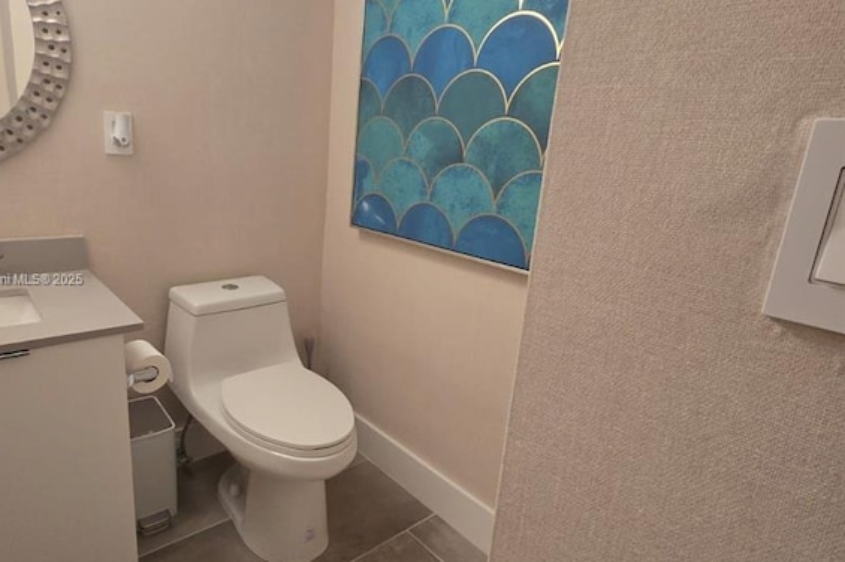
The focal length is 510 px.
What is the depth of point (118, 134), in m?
1.563
